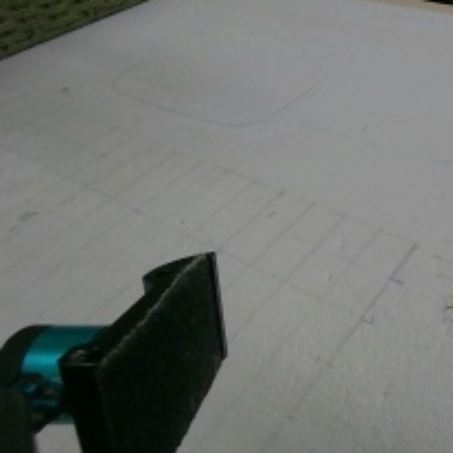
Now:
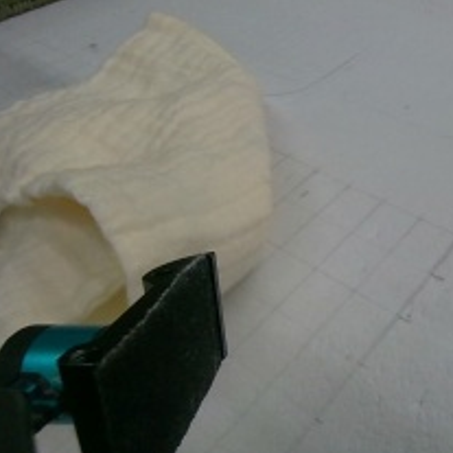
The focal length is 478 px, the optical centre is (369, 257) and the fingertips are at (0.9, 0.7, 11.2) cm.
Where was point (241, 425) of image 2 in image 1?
[220, 427]
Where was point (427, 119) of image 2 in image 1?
[383, 138]
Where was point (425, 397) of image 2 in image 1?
[389, 389]
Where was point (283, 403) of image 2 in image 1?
[258, 405]
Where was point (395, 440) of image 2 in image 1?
[362, 430]
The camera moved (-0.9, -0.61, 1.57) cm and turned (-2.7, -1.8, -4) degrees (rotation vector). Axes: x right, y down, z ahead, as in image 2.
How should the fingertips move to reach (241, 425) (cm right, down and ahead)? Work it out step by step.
Match in image 1: (220, 427)
Lens distortion: small
With the camera's turn undone = (220, 427) rotated by (2.7, 1.8, 4) degrees = (228, 391)
Disparity in y = 391 - 425 = -34 px
Pixels from centre = 391 - 257 = 134 px
Depth = (focal length * move down - pixels from centre * move ahead) / disparity = (478 * (-0.61) - 134 * 1.57) / (-34) = (-291.58 - 210.38) / (-34) = -501.96 / (-34) = 14.8 cm
Right of the camera = (x - centre x) * depth / focal length = (241 - 369) * 14.8 / 478 = -4.0 cm
Down from the camera = (y - centre y) * depth / focal length = (425 - 257) * 14.8 / 478 = 5.2 cm
Offset = (right, down, depth) - fingertips = (-4.0, 5.2, 14.8) - (0.9, 0.7, 11.2) = (-4.9, 4.5, 3.6) cm
Between the fingers? no
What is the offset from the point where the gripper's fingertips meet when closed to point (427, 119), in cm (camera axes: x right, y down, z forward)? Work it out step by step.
Match in image 1: (383, 138)
Lens distortion: small
With the camera's turn undone = (383, 138) rotated by (2.7, 1.8, 4) degrees = (408, 115)
Disparity in x = 408 - 427 = -19 px
Pixels from centre = 408 - 369 = 39 px
Depth = (focal length * move right - pixels from centre * move ahead) / disparity = (478 * (-0.9) - 39 * 1.57) / (-19) = (-430.2 - 61.23) / (-19) = -491.43 / (-19) = 25.9 cm
Right of the camera = (x - centre x) * depth / focal length = (427 - 369) * 25.9 / 478 = 3.1 cm
Down from the camera = (y - centre y) * depth / focal length = (119 - 257) * 25.9 / 478 = -7.5 cm
Offset = (right, down, depth) - fingertips = (3.1, -7.5, 25.9) - (0.9, 0.7, 11.2) = (2.2, -8.2, 14.7) cm
Between the fingers? no
